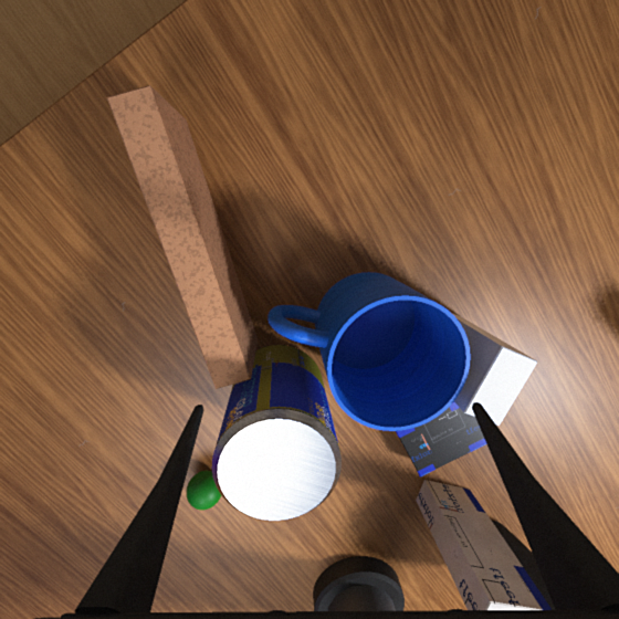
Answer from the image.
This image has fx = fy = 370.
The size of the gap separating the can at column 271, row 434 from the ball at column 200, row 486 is 5.8 centimeters.
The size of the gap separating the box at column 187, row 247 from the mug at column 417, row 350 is 1.9 centimeters.
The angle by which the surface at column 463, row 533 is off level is 90°.
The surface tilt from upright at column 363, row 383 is 1°.
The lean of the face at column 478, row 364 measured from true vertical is 0°.
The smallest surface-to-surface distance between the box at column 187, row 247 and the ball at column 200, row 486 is 11.1 centimeters.
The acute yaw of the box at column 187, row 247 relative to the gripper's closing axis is 76°.
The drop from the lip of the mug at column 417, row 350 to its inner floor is 8.7 centimeters.
